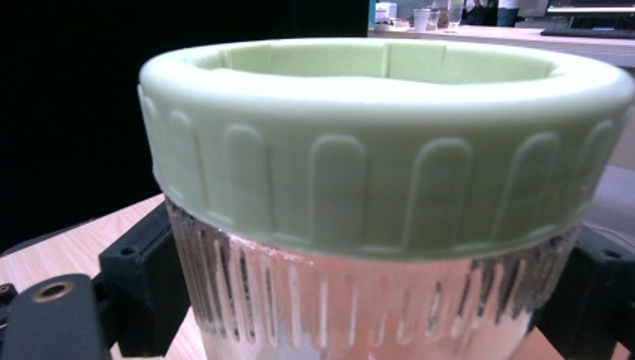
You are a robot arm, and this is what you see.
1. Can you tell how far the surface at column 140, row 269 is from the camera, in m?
Around 0.063 m.
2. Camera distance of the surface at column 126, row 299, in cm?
Depth: 6.6 cm.
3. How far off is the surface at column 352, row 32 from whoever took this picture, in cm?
It's about 129.6 cm away.
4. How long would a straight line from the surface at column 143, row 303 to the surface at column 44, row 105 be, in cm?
Estimated: 89.5 cm.
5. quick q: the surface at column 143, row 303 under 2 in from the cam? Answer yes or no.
No
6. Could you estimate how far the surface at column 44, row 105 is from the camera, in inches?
Looks like 28.5 in.
